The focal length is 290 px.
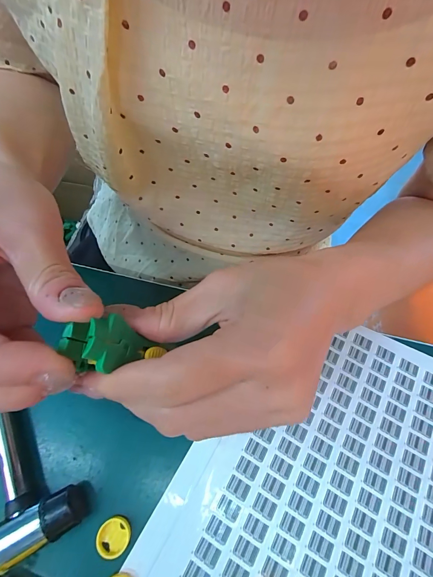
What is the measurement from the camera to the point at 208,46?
0.425 feet

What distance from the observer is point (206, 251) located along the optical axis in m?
0.292

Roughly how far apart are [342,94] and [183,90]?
0.075 metres

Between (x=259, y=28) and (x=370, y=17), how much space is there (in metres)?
0.042

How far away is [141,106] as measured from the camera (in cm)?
15.9

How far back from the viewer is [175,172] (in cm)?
21.2

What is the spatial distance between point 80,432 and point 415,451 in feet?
0.796

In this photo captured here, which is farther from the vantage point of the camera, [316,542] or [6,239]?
[316,542]

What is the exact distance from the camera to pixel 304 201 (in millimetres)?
199

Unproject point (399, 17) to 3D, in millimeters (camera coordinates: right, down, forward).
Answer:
(69, -102, 111)

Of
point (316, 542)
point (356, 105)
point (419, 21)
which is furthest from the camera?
point (316, 542)

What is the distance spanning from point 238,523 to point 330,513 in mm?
62

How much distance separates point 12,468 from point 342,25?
0.289 m

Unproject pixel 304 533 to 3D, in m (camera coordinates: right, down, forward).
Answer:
(0.057, 0.158, 0.189)

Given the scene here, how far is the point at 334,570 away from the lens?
7.12 inches

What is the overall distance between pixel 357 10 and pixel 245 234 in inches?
6.37

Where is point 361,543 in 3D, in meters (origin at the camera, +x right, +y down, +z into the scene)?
(0.093, 0.163, 0.188)

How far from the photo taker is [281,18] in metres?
0.116

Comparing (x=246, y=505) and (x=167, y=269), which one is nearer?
(x=246, y=505)

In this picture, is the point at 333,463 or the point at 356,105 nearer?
the point at 356,105

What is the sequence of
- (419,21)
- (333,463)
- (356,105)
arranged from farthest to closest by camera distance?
(333,463)
(356,105)
(419,21)

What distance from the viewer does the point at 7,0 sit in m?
0.160

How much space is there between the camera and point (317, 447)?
0.698 ft
